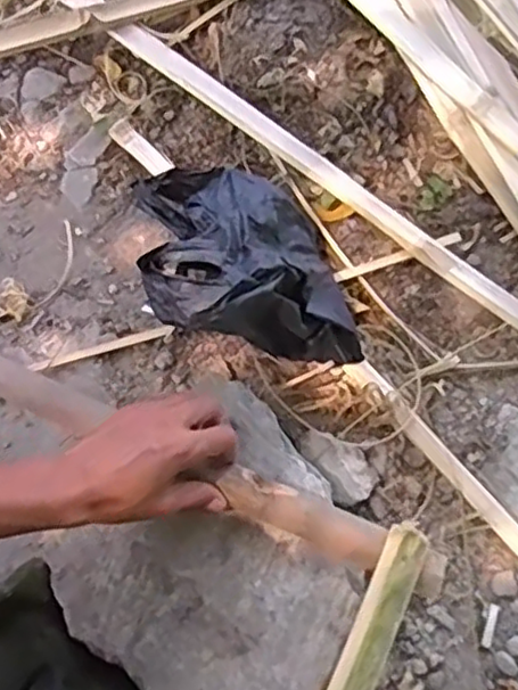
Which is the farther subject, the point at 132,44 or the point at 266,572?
the point at 132,44

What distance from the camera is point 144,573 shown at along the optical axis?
0.646m

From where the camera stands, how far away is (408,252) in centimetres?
77.5

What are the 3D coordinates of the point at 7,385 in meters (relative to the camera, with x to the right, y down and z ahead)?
(-0.236, 0.037, 0.681)

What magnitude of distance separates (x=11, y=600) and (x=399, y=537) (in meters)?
0.331

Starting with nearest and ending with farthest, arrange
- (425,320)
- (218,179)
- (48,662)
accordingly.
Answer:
(48,662), (218,179), (425,320)

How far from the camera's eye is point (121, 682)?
2.075 feet

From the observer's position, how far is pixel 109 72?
0.805 metres

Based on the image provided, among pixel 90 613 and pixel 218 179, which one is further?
pixel 218 179

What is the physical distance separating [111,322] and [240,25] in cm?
35.6

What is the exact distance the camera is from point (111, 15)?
2.537ft

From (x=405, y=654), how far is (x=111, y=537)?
0.934 ft

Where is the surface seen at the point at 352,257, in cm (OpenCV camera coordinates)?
(9.9, -9.5, 80.4)

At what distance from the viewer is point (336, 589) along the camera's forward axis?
0.647 meters

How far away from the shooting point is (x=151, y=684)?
0.620m

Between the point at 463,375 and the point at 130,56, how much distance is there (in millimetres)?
501

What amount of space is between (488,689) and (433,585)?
15.7cm

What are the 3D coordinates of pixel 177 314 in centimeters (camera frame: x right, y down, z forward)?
(-6.9, -2.6, 60.9)

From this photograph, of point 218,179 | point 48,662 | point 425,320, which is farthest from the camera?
point 425,320

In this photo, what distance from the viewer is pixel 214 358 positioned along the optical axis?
758mm

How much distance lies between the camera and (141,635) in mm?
632

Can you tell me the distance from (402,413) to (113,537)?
0.292 metres

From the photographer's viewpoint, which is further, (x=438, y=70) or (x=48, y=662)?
(x=438, y=70)
